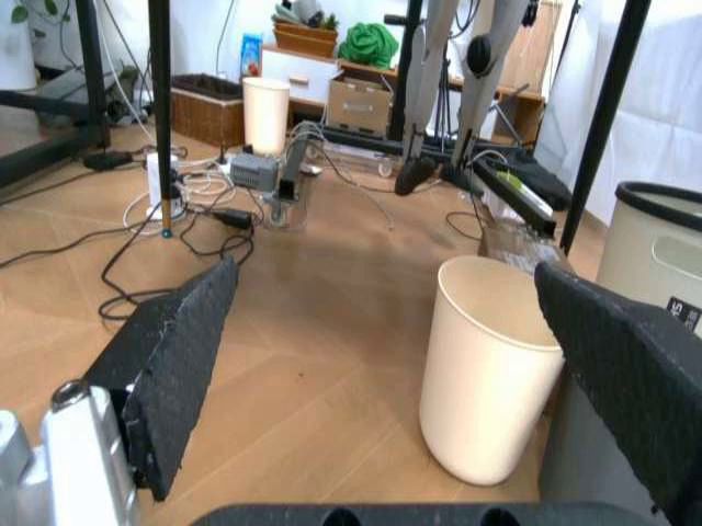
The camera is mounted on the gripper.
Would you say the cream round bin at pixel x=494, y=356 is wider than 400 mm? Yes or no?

no

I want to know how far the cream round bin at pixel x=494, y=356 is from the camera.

506 mm

